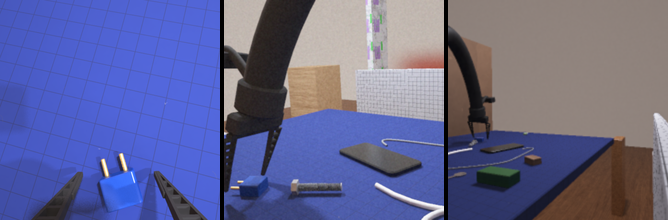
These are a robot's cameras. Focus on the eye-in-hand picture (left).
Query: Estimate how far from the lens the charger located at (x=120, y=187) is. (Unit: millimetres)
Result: 153 millimetres
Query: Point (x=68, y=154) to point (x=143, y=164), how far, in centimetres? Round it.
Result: 8 centimetres
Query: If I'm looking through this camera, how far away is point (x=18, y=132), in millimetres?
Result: 195 millimetres
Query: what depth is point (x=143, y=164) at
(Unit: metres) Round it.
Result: 0.17 metres
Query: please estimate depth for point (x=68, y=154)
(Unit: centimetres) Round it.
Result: 18 centimetres
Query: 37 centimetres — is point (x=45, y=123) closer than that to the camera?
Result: Yes
